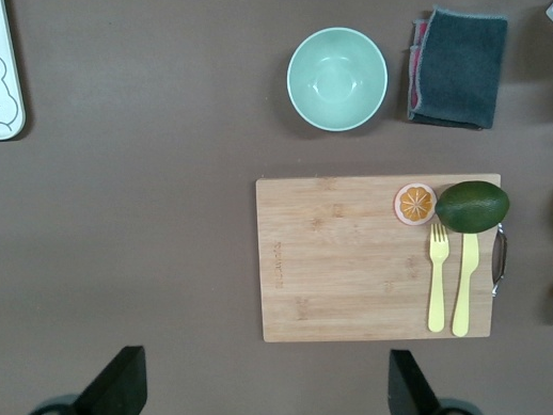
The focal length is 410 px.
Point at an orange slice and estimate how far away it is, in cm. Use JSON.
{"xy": [415, 201], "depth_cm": 55.2}
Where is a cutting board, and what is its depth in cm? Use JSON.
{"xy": [346, 270], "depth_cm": 57.7}
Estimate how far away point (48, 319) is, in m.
0.612
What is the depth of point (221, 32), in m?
0.534
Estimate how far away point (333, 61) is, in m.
0.520
